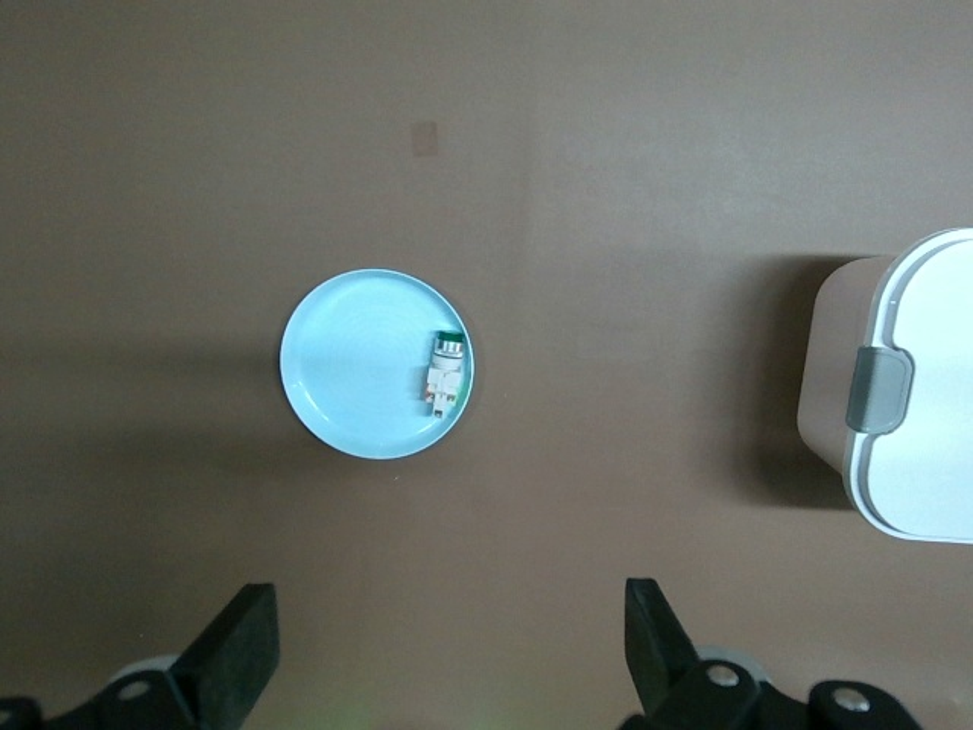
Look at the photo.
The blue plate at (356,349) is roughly 0.186 m across.
